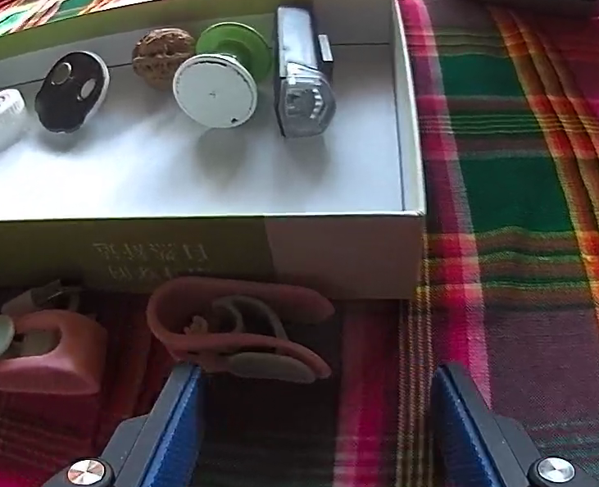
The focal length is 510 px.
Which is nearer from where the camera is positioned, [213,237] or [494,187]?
[213,237]

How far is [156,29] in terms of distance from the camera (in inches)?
9.02

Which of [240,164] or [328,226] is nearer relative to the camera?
[328,226]

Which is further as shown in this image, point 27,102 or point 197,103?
point 27,102

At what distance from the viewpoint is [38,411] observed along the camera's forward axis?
13.1 cm

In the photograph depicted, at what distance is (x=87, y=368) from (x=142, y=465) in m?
0.052

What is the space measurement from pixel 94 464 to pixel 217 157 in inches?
5.13

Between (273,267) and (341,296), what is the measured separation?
0.020 metres

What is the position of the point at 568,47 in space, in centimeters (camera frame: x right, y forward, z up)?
(13.7, 21.9, 10.1)

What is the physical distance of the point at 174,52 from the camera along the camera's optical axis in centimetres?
20.8

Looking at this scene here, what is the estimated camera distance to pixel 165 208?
0.173 meters

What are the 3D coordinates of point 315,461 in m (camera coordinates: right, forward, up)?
(0.004, 0.116, -0.053)

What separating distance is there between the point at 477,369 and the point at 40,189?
178 millimetres

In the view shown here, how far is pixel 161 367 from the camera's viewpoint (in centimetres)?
13.7

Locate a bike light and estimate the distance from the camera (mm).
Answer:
(303, 74), 168 mm

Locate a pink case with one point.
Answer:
(32, 347)

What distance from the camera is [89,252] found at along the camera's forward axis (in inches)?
5.19

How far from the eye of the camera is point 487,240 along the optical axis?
15.0cm

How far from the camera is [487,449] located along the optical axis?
3.19 inches
